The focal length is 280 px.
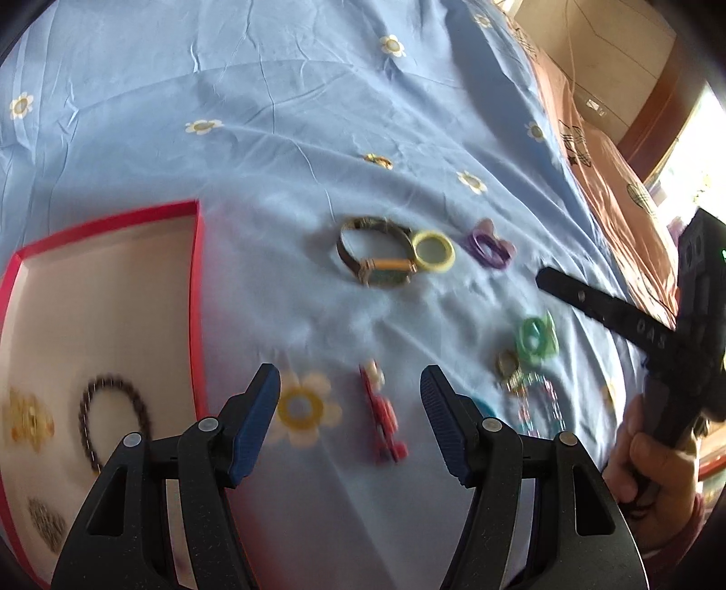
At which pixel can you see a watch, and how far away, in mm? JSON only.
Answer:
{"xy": [375, 252], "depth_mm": 211}

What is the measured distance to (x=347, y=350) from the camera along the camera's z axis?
6.69 inches

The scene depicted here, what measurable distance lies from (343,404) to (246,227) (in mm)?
141

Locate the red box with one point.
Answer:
(196, 281)

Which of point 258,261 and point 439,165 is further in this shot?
point 439,165

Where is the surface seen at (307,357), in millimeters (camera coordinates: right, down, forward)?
(-25, 35, 162)

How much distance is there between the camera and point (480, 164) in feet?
1.233

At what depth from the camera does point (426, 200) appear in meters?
0.245

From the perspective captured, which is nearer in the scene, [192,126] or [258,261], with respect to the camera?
[258,261]

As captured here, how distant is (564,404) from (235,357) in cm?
25.4

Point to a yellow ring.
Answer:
(434, 251)

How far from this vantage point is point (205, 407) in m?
0.123

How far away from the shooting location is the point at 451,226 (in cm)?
24.4

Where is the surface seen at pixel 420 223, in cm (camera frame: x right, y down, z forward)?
(6.1, -6.5, 23.4)

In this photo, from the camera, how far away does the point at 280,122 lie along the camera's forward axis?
27.1 cm

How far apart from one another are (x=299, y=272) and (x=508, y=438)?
0.159 metres

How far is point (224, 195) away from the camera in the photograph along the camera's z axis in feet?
0.653

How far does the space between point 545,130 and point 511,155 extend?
121 mm

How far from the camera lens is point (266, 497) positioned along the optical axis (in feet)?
0.368

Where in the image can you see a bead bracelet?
(111, 420)

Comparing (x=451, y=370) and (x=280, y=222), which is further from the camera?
(x=280, y=222)
